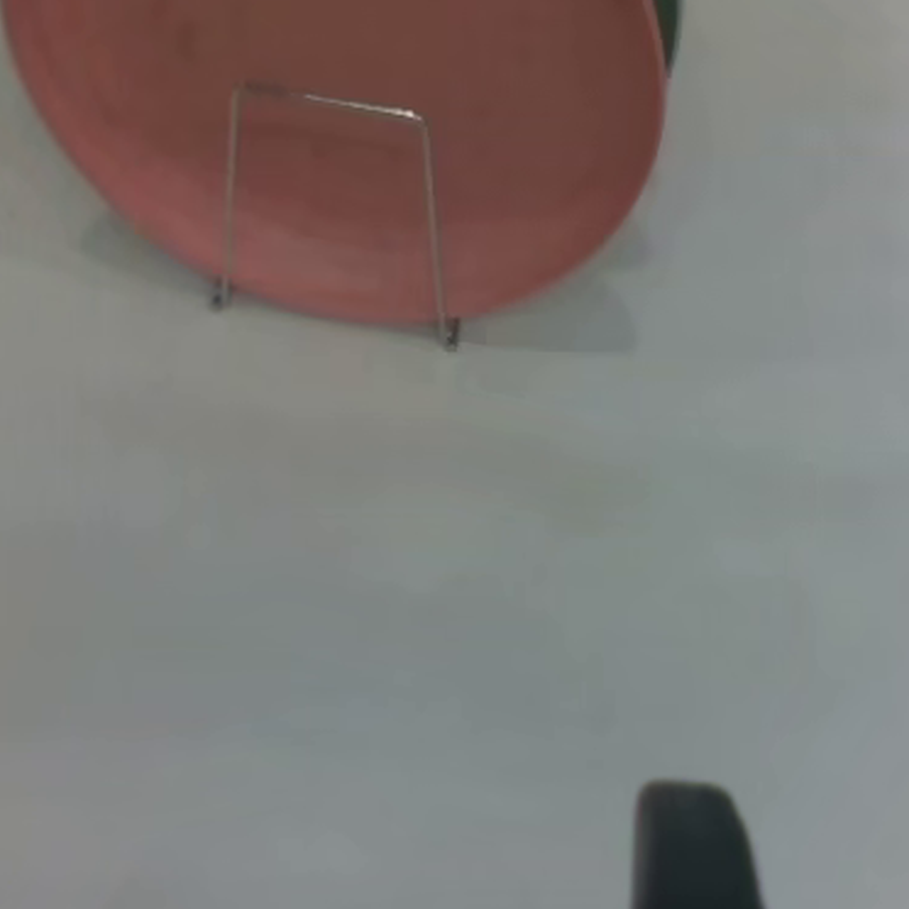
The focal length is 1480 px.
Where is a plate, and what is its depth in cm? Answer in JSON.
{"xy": [401, 45], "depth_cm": 48.0}
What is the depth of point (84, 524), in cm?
48.3
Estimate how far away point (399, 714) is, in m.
0.46
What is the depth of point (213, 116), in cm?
51.2
